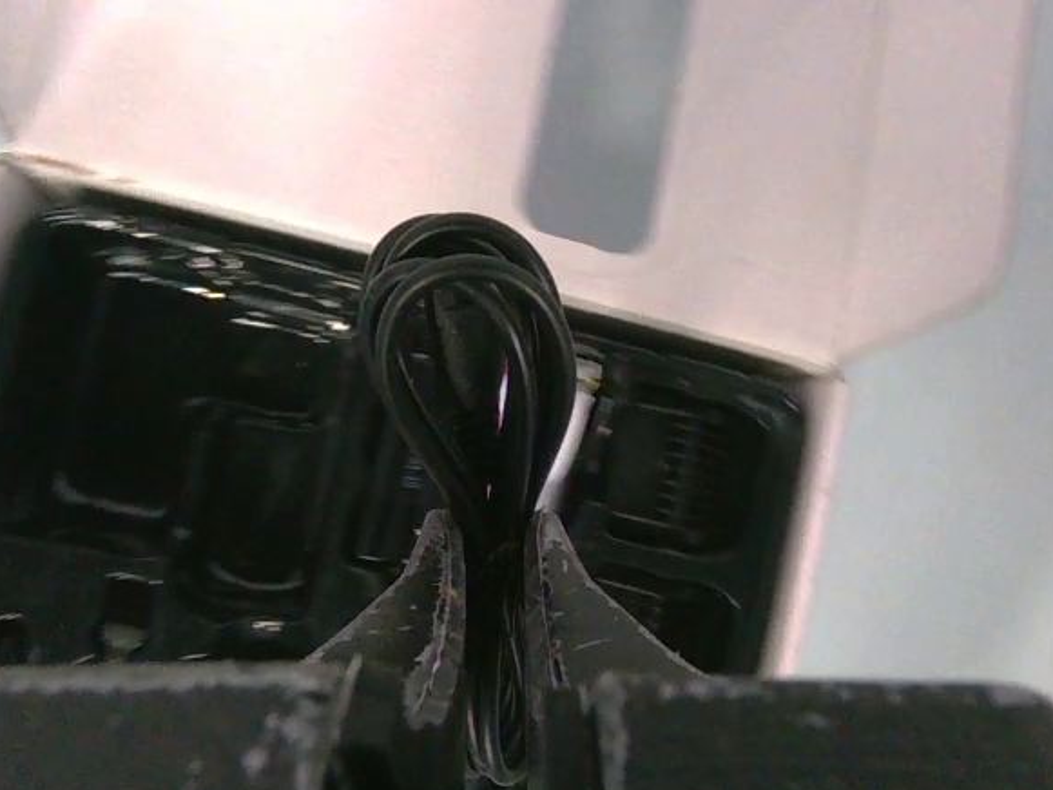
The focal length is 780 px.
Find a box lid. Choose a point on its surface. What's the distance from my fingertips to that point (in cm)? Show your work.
Where the fingertips would meet: at (500, 528), depth ≈ 14.9 cm
Box lid: at (318, 116), depth ≈ 23.1 cm
Forward = object depth - fingertip depth = 23.1 - 14.9 = 8.2 cm
Right of the fingertips ≈ -5.5 cm
Down from the fingertips ≈ -11.3 cm
Distance = sqrt(forward^2 + right^2 + down^2) = sqrt(8.2^2 + (-5.5)^2 + (-11.3)^2) = 15.0 cm
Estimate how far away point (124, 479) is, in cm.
25.9
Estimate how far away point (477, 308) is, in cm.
12.5
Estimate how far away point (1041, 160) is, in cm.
34.1
